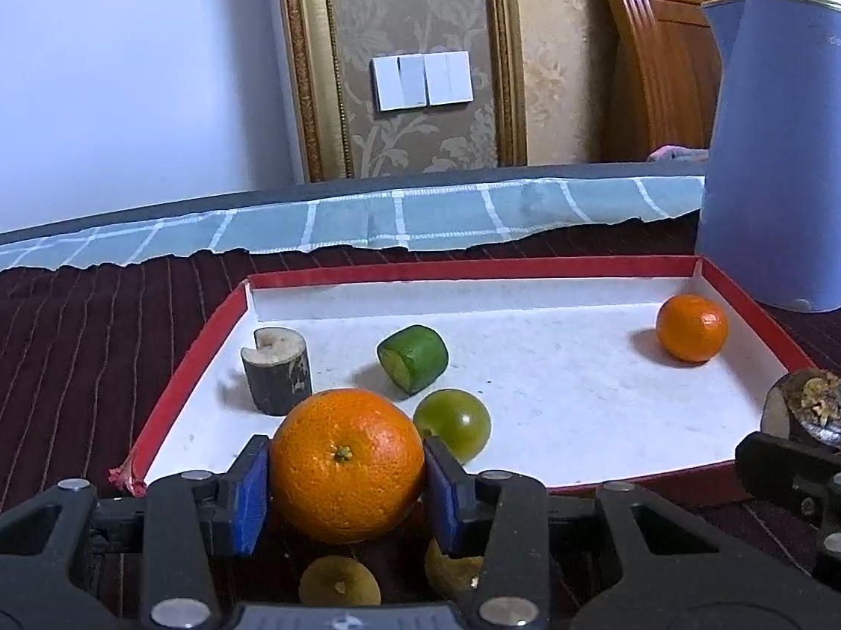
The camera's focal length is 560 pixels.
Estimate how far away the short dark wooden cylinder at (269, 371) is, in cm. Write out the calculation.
Actual size ≈ 3.2 cm
Endpoints: (247, 378), (309, 361)
Apparent size = sqrt((309 - 247)^2 + (378 - 361)^2) = 64 px
Distance from the camera = focal length * actual size / apparent size = 560 * 3.2 / 64 = 28.0 cm
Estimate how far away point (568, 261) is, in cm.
34.1
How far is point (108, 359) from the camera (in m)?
0.36
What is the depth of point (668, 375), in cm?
27.4
